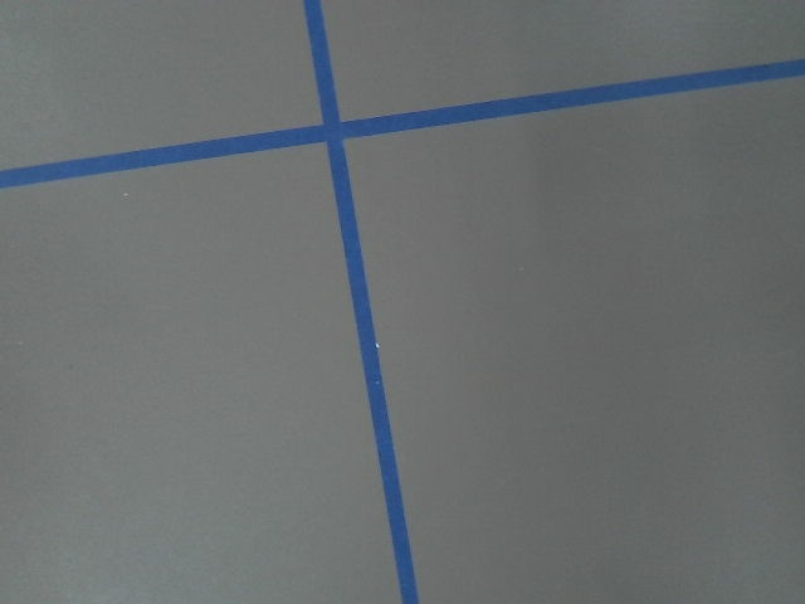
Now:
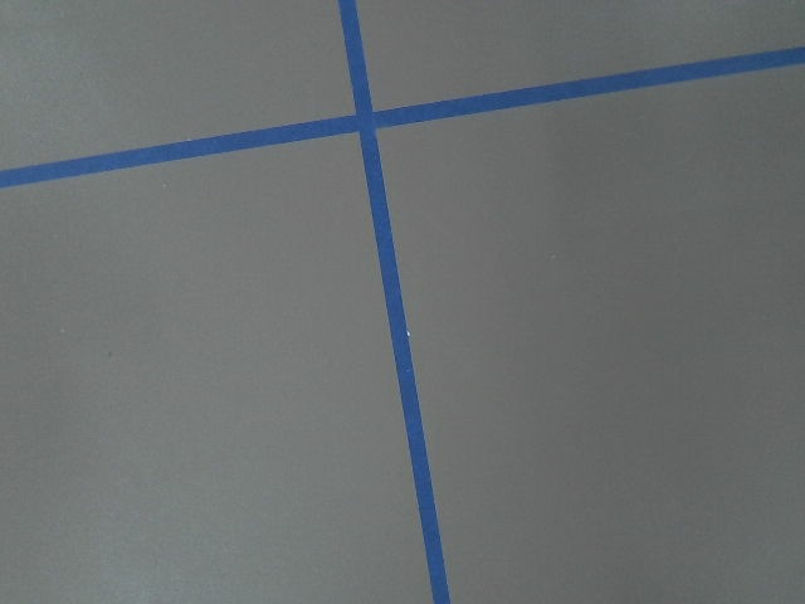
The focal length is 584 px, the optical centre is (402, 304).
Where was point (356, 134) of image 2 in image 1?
[324, 144]
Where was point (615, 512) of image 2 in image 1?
[582, 520]
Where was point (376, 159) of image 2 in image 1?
[344, 169]
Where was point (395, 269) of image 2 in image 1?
[364, 281]
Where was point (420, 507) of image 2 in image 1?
[389, 518]
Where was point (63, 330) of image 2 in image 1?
[21, 343]
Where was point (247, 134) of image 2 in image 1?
[212, 142]
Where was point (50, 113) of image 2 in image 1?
[6, 120]
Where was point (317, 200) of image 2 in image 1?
[284, 211]
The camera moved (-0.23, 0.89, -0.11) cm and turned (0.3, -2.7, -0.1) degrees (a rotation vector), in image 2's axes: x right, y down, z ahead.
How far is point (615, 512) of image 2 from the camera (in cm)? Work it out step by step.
In image 1: (582, 520)
Lens distortion: small
Without the rotation = (582, 520) rotated by (-0.3, 2.7, 0.1) degrees = (613, 527)
Shift in y = 527 − 512 = 15 px
Pixels from centre = 527 − 304 = 223 px
Depth = (focal length × move down − pixels from centre × move ahead) / shift = (584 × 0.89 − 223 × (-0.11)) / 15 = (519.76 − (-24.53)) / 15 = 544.29 / 15 = 36.3 cm
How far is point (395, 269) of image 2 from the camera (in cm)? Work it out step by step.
In image 1: (364, 281)
Lens distortion: small
Without the rotation = (364, 281) rotated by (-0.3, 2.7, 0.1) degrees = (392, 284)
Shift in y = 284 − 269 = 15 px
Pixels from centre = 284 − 304 = -20 px
Depth = (focal length × move down − pixels from centre × move ahead) / shift = (584 × 0.89 − (-20) × (-0.11)) / 15 = (519.76 − 2.2) / 15 = 517.56 / 15 = 34.5 cm
